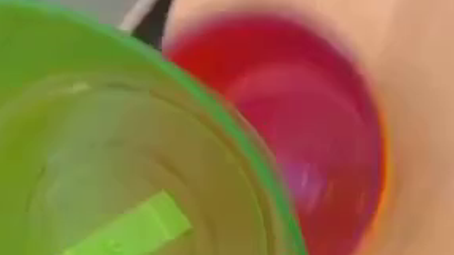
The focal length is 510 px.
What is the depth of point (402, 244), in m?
0.218
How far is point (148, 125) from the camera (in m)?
0.133
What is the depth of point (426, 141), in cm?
21.6
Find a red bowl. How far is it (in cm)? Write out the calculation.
Pixel: (297, 132)
Endpoints: (228, 13), (373, 218)
Apparent span = sqrt((373 - 228)^2 + (218 - 13)^2) = 251 px
True span ≈ 11.1 cm
Distance = focal length * true span / apparent span = 510 * 11.1 / 251 = 22.6 cm
